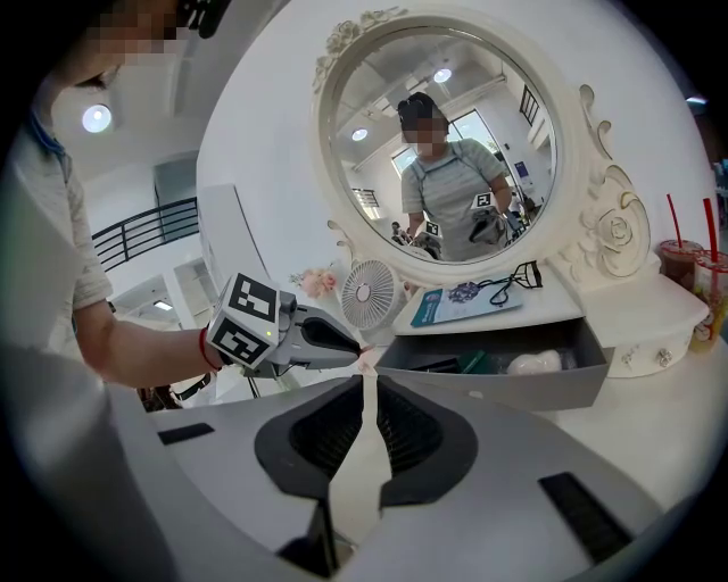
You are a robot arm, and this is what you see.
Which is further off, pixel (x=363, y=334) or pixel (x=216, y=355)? pixel (x=363, y=334)
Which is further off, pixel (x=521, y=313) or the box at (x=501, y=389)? pixel (x=521, y=313)
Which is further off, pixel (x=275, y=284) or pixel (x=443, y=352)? pixel (x=443, y=352)
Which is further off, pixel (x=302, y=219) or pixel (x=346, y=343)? pixel (x=302, y=219)
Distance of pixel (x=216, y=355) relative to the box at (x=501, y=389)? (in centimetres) 31.8 centimetres
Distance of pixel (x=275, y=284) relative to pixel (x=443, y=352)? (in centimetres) 26.2 centimetres
